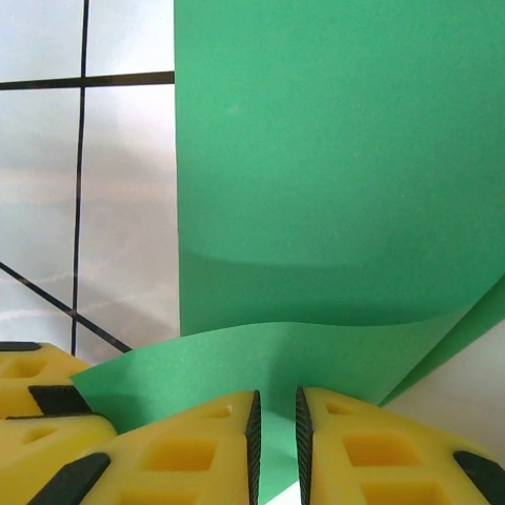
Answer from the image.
Along the gripper's own axes, the green sheet at pixel (x=362, y=137) is offset from the fingertips by 1.8 centimetres right, 5.5 centimetres up and 2.6 centimetres forward.
